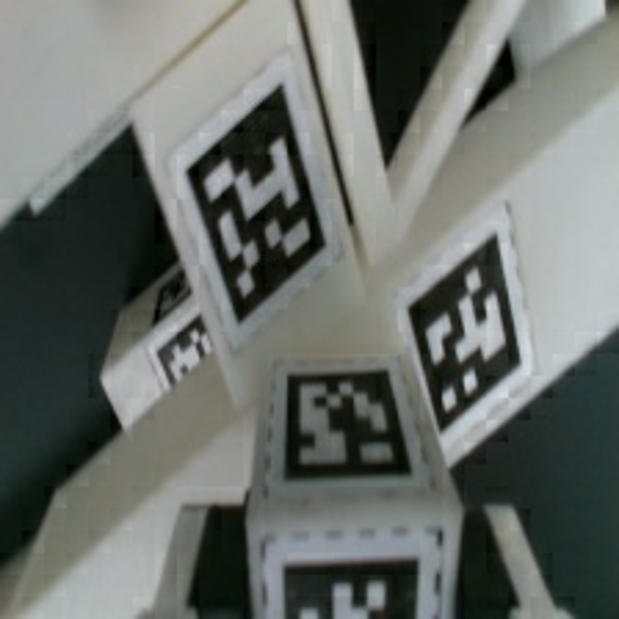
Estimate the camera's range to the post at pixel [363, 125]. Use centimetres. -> 9.0 cm
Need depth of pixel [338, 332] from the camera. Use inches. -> 3.5 in
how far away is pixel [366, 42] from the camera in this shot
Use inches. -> 6.9 in
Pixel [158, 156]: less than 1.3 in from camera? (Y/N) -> N
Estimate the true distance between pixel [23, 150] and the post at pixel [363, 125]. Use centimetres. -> 6.4 cm
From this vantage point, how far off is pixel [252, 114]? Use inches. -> 3.3 in
